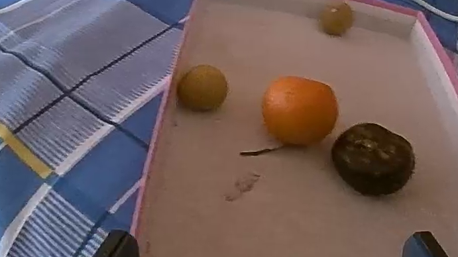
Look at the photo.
Input: If the wrist camera rolled 180 degrees about its lens axis, on which side of the dark brown round fruit at (372, 159) would the small yellow-green fruit at (200, 88) appear, left or right?
[1] right
[2] left
Output: 1
Input: Viewing this photo on a small screen that starts at the top and scrolls down, which of the small yellow-green fruit at (200, 88) or the dark brown round fruit at (372, 159) comes into view first?
[1] the small yellow-green fruit
[2] the dark brown round fruit
Output: 1
Input: Is the small yellow-green fruit at (200, 88)'s pixel column index in the image lower than the dark brown round fruit at (372, 159)'s?
[1] no
[2] yes
Output: 2
